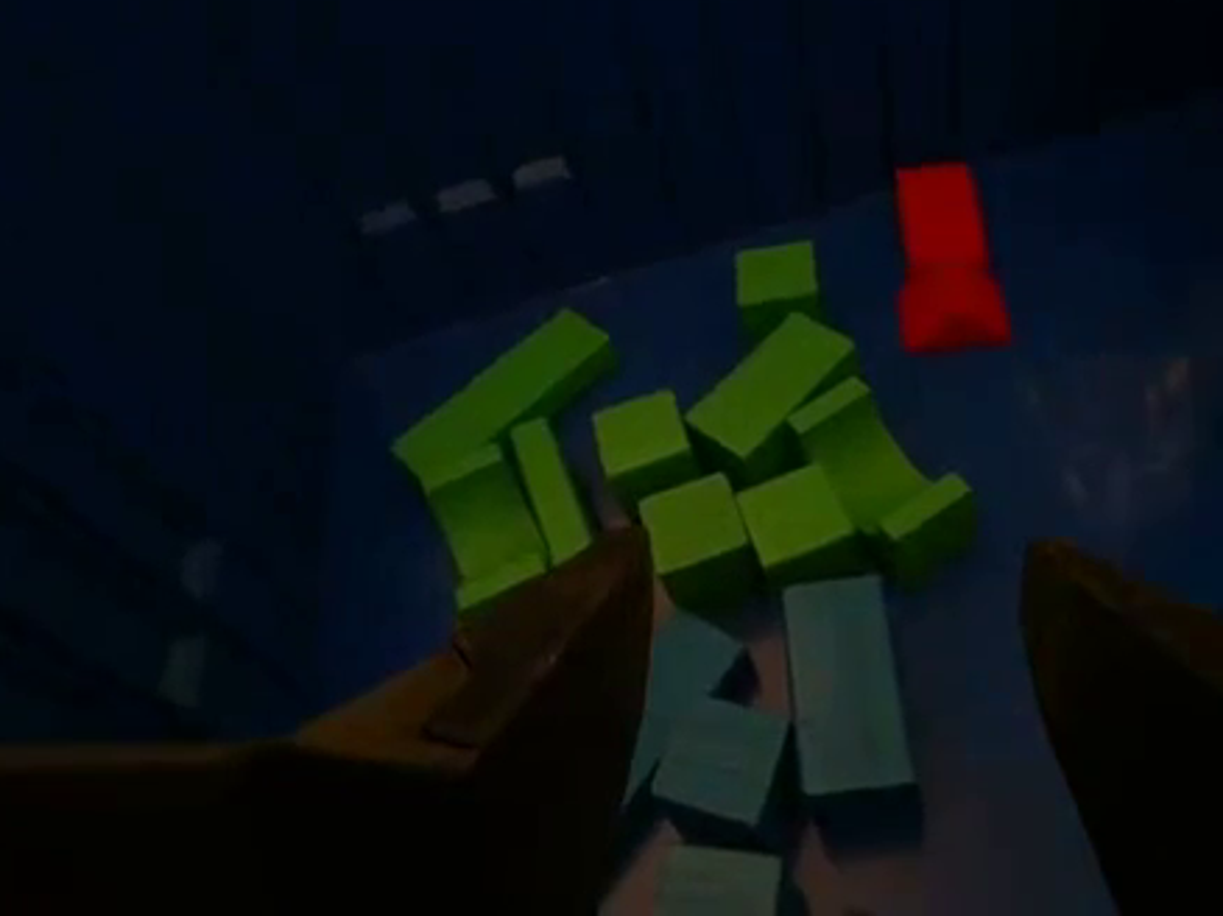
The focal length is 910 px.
**If this shot were printed on clear film and looked at from the back, would the small blue block located at (696, 652) appear on the left or right of the red block located at (950, 300)?
A: left
B: right**
B

**If crop_x is updated from the small blue block located at (696, 652)'s center x to the red block located at (950, 300)'s center x, does the crop move toward the left or right?
A: left
B: right**
B

